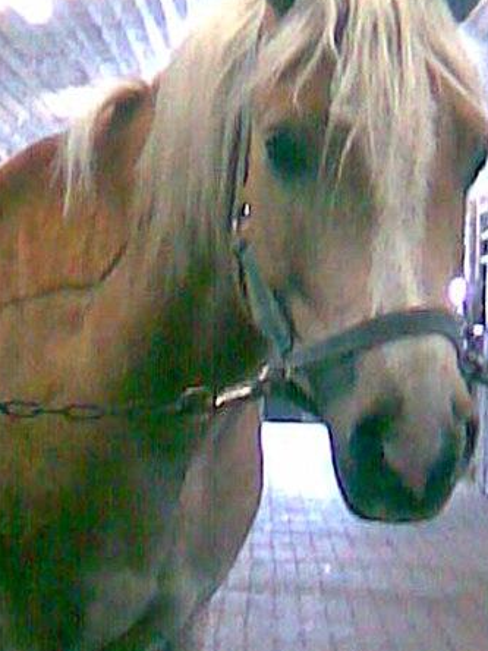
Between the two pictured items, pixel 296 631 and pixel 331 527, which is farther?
pixel 331 527

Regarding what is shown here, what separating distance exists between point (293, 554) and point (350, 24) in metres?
6.40

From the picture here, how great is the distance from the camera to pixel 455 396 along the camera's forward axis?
1.45m

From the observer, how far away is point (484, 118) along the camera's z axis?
1666mm

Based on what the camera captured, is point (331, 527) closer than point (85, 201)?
No

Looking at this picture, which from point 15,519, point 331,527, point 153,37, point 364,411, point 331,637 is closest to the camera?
point 364,411

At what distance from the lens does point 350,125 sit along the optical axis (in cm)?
153

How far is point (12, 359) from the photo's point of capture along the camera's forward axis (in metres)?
1.90

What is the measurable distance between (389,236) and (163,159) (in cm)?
40

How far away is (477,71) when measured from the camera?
173 centimetres

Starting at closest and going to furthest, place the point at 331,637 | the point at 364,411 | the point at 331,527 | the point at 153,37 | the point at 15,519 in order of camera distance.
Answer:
the point at 364,411 < the point at 15,519 < the point at 331,637 < the point at 153,37 < the point at 331,527

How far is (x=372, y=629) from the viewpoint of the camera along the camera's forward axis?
19.6 ft

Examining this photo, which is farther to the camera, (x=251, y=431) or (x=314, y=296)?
(x=251, y=431)

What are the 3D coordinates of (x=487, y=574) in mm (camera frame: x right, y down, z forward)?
(1193, 1213, 7533)

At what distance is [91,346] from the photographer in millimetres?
1860

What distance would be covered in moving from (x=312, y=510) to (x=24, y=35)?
3892 millimetres

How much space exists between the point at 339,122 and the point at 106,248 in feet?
1.52

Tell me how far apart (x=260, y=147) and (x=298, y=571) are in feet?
19.3

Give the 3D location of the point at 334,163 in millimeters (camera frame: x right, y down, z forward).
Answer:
(94, -168, 1543)

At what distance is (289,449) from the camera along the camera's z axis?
13627mm

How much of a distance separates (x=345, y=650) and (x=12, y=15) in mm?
3111

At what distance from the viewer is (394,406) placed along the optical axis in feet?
4.72

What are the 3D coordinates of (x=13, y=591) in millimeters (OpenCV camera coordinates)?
(-277, 318, 1823)
